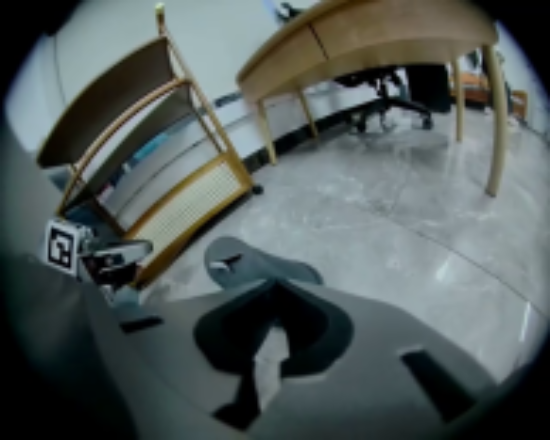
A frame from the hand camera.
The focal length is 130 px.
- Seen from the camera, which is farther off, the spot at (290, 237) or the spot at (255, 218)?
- the spot at (255, 218)
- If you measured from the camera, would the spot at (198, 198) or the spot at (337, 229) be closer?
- the spot at (337, 229)
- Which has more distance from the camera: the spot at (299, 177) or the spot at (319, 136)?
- the spot at (319, 136)
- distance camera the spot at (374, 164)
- ~13 in
